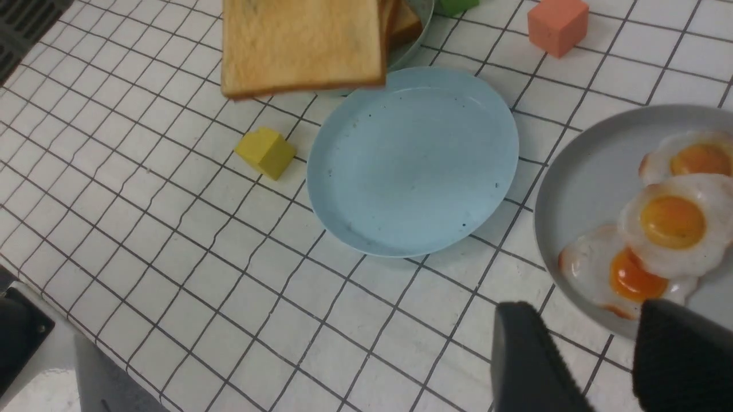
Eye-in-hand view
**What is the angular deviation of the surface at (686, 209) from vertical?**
~85°

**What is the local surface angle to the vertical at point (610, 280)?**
~78°

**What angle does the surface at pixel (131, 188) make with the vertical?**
~90°

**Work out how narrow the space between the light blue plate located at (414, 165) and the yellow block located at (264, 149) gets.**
~3cm

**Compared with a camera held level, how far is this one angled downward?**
~57°

